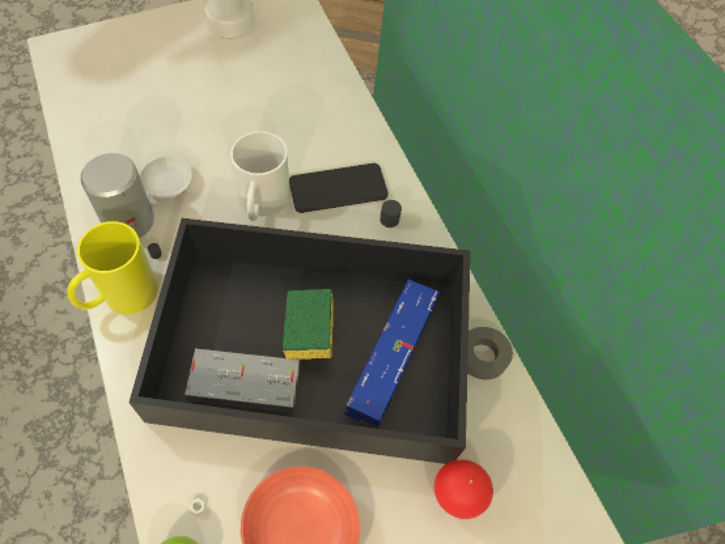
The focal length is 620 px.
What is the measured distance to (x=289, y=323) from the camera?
2.527ft

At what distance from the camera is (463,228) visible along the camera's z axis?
130.5cm

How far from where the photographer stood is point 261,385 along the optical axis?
29.43 inches

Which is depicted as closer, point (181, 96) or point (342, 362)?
point (342, 362)

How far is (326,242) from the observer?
2.664 ft

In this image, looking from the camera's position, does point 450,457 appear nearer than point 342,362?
Yes

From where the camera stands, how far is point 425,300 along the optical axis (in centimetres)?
81.2

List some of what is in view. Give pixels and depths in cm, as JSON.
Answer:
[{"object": "box", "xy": [391, 355], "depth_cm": 76.7}, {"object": "can", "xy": [117, 191], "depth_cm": 78.2}, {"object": "cap", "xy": [390, 213], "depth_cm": 89.3}, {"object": "mug", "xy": [122, 283], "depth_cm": 74.7}]

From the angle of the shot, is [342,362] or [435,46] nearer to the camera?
[342,362]

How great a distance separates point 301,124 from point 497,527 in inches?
26.01

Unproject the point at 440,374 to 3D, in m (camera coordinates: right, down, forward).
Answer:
(0.099, 0.132, 0.797)

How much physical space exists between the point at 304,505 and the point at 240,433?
11.5 centimetres

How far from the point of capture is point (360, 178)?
0.949 m

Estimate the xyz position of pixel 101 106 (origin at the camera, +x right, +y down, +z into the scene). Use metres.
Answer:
(-0.429, -0.272, 1.003)

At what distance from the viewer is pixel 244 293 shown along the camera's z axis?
838 millimetres

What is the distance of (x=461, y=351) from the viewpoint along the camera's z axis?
2.420 feet

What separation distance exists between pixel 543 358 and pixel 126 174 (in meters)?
0.783

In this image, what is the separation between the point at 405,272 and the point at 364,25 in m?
1.711
